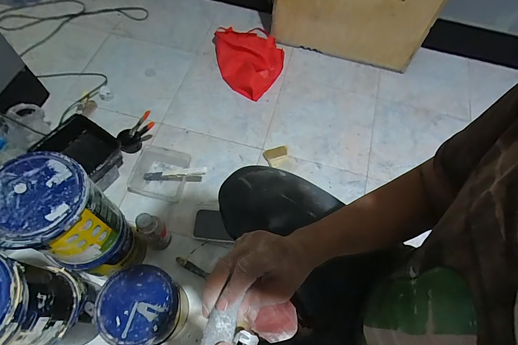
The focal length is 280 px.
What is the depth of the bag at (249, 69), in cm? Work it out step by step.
Opposite edges: (256, 27), (255, 101)
Real span ≈ 30.7 cm
Span in pixels = √((256 − 255)² + (101 − 27)²) = 74 px
Distance from the camera = focal length × real span / span in pixels = 280 × 30.7 / 74 = 116.2 cm
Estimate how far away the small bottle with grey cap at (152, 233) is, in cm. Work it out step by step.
Opposite edges: (138, 214), (166, 247)
Real span ≈ 12.5 cm
Span in pixels = √((166 − 138)² + (247 − 214)²) = 43 px
Distance from the camera = focal length × real span / span in pixels = 280 × 12.5 / 43 = 81.4 cm
